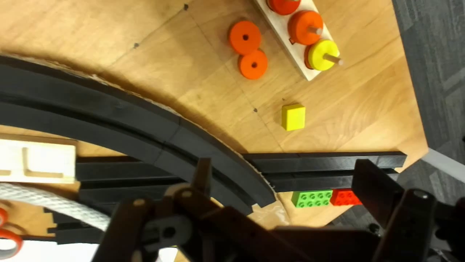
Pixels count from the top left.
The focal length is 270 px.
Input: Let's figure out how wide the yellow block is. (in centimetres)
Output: I'd put it at 3.4 cm.
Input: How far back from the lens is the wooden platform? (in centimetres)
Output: 33.3 cm or so.
